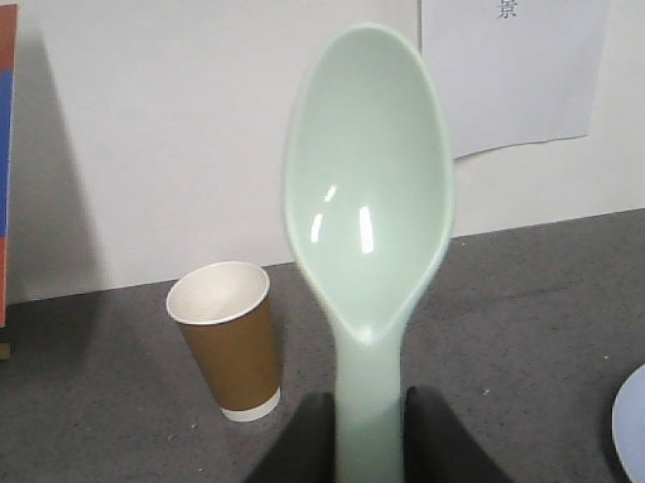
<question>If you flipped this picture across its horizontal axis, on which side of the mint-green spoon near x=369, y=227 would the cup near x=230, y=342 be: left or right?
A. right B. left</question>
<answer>B</answer>
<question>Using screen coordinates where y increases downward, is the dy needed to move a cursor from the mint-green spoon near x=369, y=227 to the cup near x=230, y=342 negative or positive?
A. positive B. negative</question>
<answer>A</answer>
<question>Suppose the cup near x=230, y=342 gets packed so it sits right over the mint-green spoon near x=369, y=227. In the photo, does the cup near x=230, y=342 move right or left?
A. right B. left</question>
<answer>A</answer>
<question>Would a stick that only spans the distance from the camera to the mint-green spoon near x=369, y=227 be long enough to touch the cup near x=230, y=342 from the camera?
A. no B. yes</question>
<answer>A</answer>
